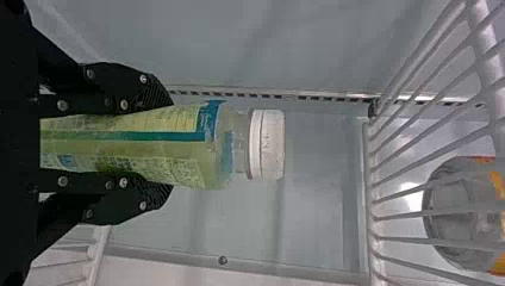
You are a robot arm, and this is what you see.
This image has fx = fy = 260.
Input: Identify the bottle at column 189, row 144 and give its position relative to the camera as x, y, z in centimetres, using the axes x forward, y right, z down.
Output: (13.3, -3.4, 0.2)
